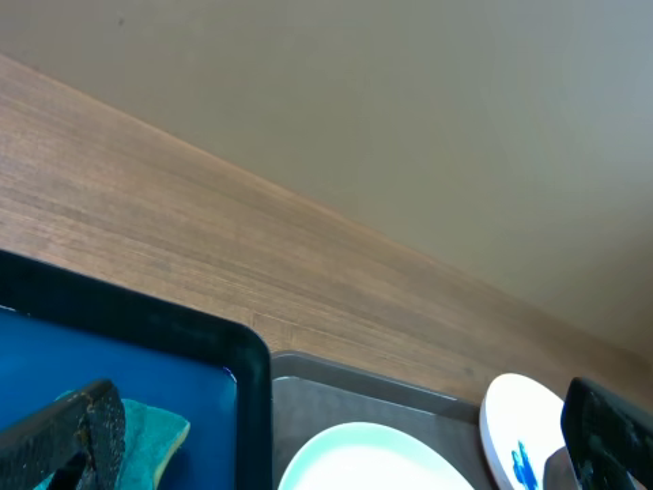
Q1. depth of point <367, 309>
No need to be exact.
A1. 49cm.

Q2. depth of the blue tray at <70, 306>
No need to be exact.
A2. 27cm.

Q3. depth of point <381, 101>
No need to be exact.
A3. 58cm.

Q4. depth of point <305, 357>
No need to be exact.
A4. 35cm.

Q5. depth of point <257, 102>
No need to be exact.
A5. 56cm.

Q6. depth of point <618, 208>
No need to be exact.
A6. 71cm.

